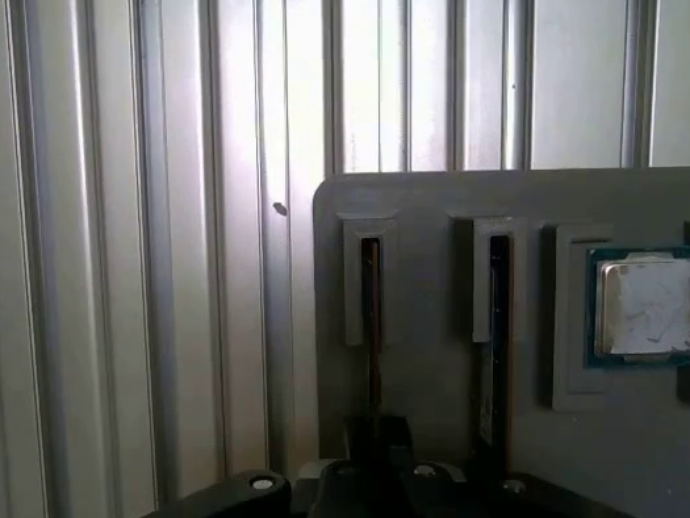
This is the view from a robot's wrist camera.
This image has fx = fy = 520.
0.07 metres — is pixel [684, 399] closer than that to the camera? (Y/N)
N
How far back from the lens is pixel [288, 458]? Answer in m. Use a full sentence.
In camera coordinates, pixel [288, 458] has a depth of 0.176 metres.
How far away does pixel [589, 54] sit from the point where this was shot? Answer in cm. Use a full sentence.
Pixel [589, 54] has a depth from the camera of 17.0 centimetres.
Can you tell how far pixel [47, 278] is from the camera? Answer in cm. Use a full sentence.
From where the picture was taken, pixel [47, 278] is about 17.3 centimetres away.
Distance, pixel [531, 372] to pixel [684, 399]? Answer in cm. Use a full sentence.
The real-world distance between pixel [531, 372] and pixel [684, 399] is approximately 5.3 centimetres.
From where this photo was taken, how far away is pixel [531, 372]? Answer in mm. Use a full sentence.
From the viewpoint of this photo, pixel [531, 372] is 169 millimetres away.
